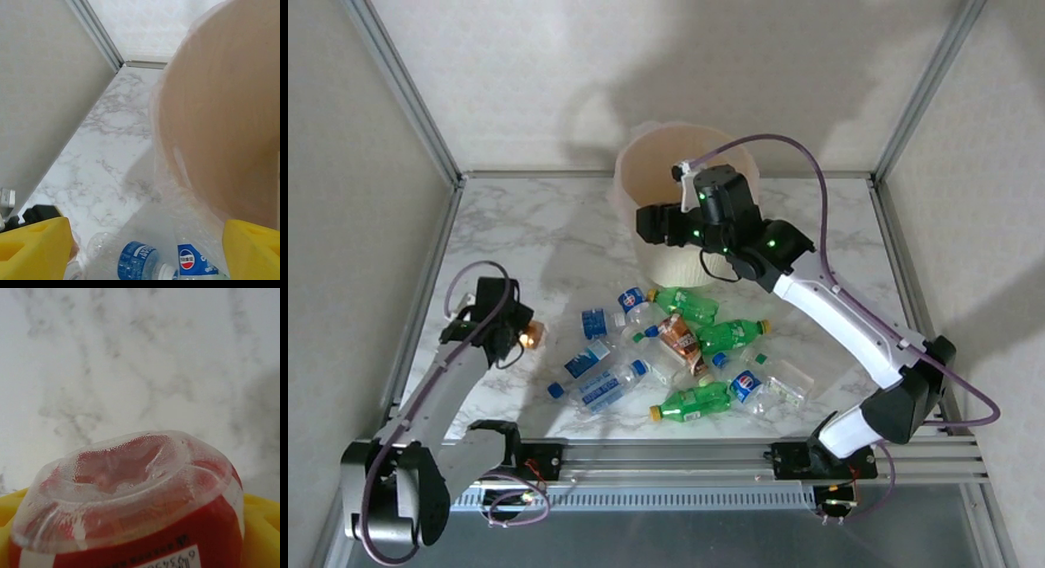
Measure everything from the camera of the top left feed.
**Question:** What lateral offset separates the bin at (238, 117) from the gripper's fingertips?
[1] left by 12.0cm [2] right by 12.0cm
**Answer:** 2

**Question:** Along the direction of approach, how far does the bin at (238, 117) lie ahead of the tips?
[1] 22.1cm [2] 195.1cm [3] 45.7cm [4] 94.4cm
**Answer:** 1

